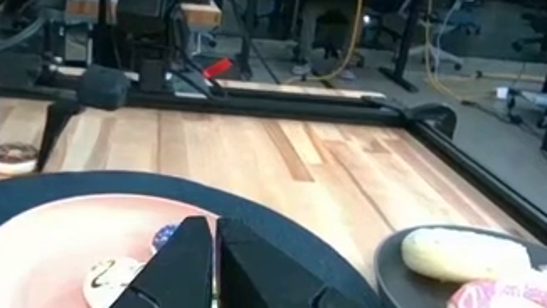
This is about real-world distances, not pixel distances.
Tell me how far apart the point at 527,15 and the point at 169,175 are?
172.14 inches

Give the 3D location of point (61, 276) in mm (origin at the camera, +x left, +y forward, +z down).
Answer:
(145, 357, 85)

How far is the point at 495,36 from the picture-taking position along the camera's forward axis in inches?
173.00

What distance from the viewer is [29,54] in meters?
0.421

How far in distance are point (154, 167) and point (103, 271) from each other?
0.788 feet

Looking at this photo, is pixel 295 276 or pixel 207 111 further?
pixel 207 111

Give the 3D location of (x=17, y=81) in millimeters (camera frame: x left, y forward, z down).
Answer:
(208, 419, -59)

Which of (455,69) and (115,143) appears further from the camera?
(455,69)

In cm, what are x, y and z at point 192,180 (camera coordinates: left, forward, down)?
(8.3, 55.3, 2.7)

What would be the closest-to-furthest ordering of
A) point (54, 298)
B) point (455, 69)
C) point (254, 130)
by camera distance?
point (54, 298) < point (254, 130) < point (455, 69)

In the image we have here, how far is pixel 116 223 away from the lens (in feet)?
1.370

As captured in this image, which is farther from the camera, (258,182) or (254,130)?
(254,130)

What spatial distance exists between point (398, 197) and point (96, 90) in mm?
325

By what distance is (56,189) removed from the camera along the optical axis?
18.88 inches

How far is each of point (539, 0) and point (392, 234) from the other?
439.1cm

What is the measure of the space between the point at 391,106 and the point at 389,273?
18.95 inches

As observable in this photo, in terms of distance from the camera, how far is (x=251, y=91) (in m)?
0.845

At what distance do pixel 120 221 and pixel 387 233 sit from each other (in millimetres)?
243

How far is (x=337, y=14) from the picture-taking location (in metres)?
3.887

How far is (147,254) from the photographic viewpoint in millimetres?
397

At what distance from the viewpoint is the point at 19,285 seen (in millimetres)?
335

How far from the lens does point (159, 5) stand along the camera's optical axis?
0.668m

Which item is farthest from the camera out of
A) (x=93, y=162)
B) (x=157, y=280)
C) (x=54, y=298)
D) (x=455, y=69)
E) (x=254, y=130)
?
(x=455, y=69)
